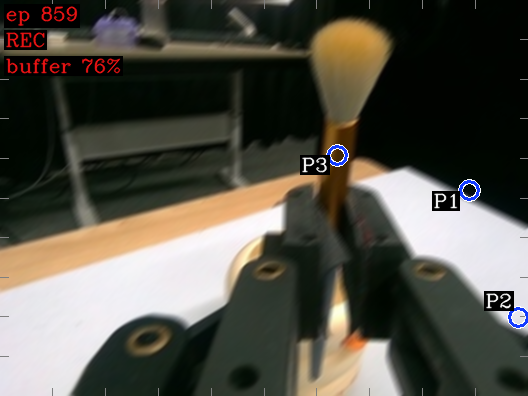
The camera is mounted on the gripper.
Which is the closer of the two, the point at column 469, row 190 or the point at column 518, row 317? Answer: point at column 518, row 317
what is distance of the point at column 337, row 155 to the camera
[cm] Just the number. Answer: 9.3
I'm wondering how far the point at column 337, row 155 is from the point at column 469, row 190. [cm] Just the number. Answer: 125.4
